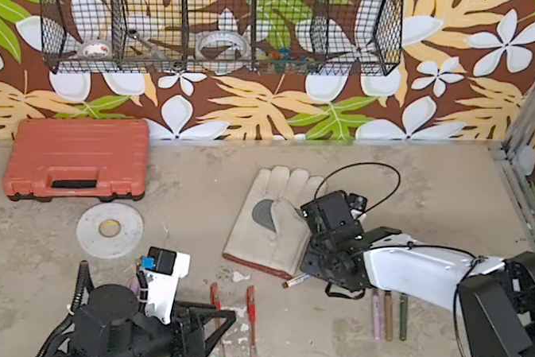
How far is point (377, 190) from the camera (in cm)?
115.1
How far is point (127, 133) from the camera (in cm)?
120.8
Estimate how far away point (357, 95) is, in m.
1.174
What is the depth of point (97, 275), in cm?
103.2
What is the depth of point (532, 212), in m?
1.178
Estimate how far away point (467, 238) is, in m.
1.085
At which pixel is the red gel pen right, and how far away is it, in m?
(251, 310), 0.978 m
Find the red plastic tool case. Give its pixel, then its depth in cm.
(46, 159), 112.9 cm
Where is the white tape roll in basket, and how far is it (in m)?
(222, 48), 1.100 m
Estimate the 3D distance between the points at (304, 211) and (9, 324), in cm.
51.8
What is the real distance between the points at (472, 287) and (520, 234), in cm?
64.4
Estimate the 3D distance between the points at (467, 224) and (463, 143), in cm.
24.8
